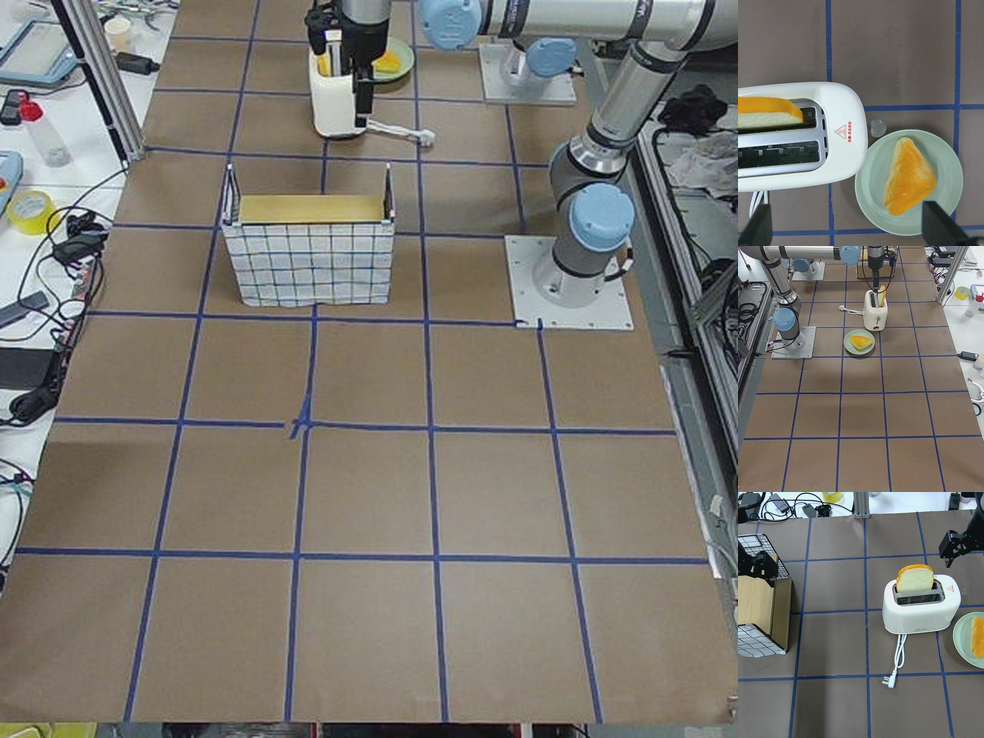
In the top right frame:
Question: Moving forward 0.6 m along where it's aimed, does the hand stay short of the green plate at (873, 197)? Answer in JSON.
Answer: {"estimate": false}

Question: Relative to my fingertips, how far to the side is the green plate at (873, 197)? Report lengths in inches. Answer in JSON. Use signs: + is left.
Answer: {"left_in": -3.0}

